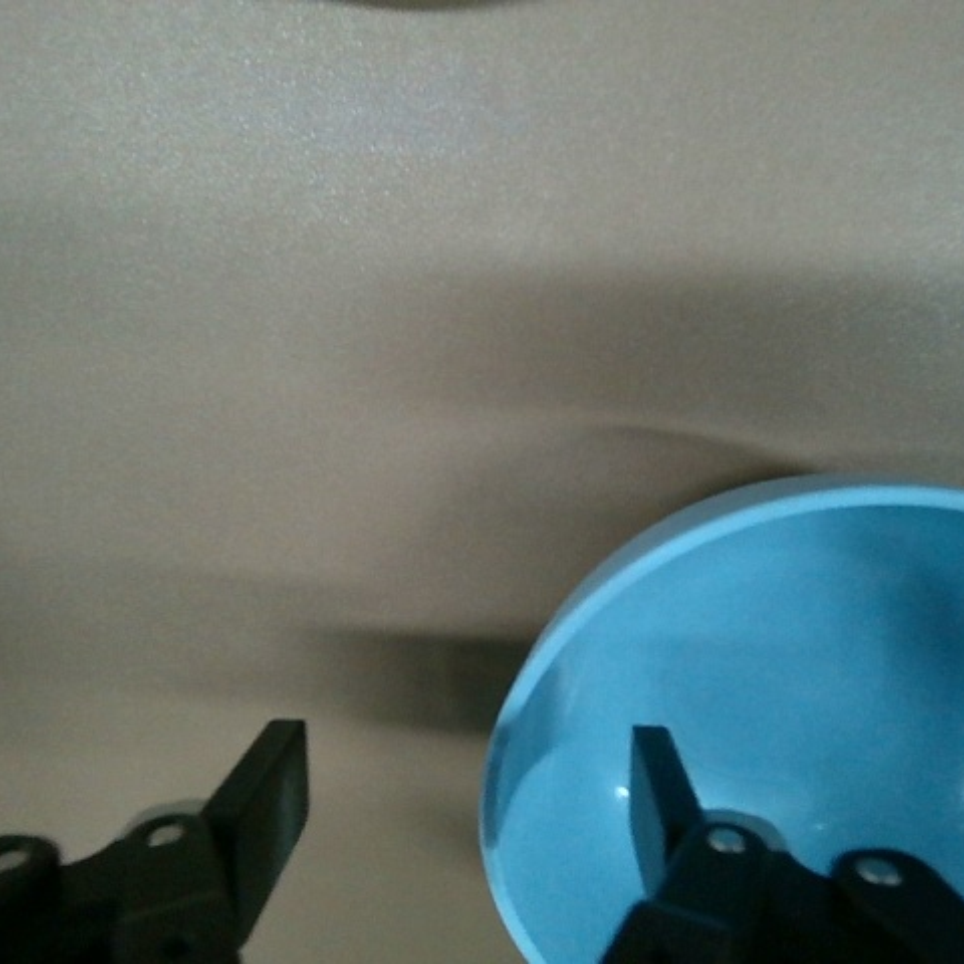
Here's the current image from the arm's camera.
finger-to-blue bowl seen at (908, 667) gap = 0.107 m
